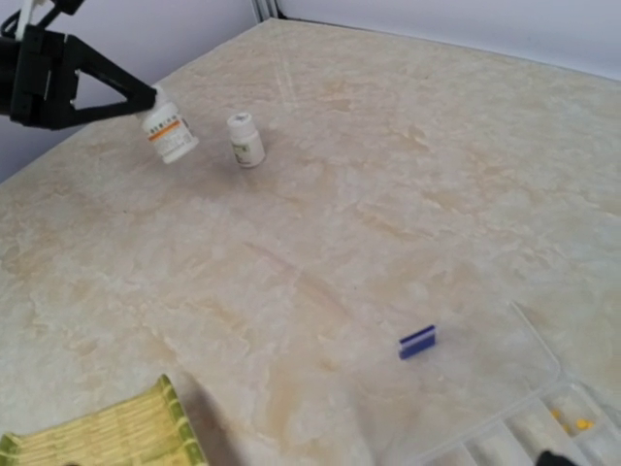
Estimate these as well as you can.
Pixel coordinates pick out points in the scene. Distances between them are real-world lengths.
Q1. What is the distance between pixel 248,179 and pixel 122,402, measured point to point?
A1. 26.0 cm

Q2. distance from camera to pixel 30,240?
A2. 50.2 cm

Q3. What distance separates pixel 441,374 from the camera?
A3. 29.6 cm

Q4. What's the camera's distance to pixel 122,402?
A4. 29.7 cm

